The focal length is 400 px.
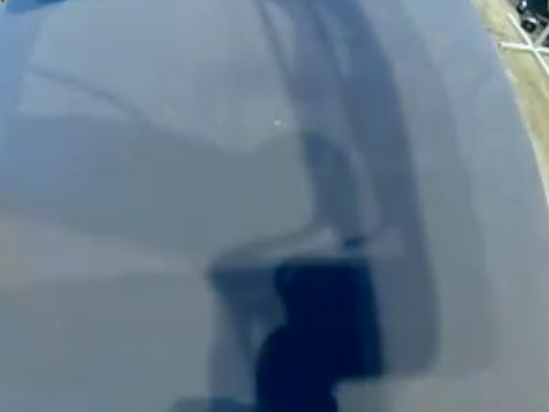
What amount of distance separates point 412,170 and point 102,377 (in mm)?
337

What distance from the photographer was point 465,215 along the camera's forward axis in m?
0.348

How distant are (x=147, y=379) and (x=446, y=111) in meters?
0.391

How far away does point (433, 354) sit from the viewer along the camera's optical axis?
0.982ft

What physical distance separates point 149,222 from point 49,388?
0.176 meters

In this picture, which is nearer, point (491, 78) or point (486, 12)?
point (491, 78)

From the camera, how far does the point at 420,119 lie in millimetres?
387

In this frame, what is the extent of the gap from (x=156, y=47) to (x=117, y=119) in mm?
104

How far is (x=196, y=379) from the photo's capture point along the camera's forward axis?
11.46 inches

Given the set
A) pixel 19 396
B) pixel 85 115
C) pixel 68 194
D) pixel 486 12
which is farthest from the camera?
pixel 486 12

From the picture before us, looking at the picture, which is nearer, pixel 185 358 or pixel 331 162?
pixel 185 358

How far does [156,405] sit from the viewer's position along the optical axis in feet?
0.926

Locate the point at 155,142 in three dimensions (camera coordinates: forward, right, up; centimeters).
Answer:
(37.4, -11.4, 6.6)

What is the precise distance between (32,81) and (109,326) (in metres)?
0.330

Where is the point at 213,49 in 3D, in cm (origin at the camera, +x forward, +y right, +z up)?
(42.0, -6.5, 17.8)

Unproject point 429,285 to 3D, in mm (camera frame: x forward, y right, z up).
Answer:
(322, 135, -63)

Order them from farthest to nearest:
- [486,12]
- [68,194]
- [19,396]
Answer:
1. [486,12]
2. [68,194]
3. [19,396]

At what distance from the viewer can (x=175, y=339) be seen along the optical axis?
30.3 cm

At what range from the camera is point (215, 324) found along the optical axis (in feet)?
1.011

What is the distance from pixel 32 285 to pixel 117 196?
11.7cm

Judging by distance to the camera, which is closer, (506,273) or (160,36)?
(506,273)

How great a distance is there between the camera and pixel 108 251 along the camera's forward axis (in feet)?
1.090

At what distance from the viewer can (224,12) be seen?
44.5 centimetres
